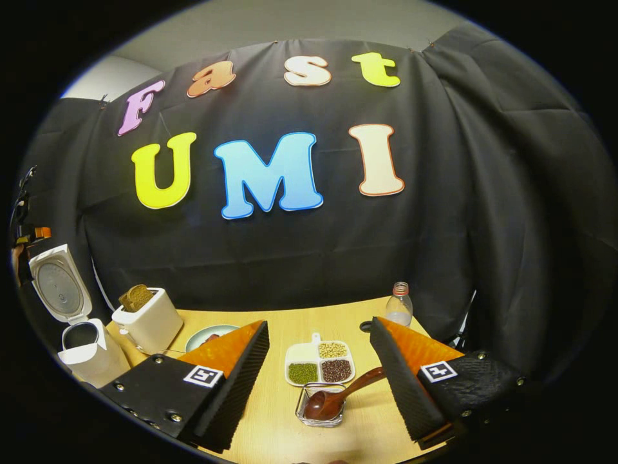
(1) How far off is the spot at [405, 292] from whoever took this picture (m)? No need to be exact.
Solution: 0.35 metres
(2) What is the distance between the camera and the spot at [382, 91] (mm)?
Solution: 608 millimetres
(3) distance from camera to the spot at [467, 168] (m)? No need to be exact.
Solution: 0.58 metres
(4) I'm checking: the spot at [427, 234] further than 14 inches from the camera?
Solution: yes
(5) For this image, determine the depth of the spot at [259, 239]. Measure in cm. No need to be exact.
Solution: 71 centimetres
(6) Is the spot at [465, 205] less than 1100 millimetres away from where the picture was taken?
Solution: yes
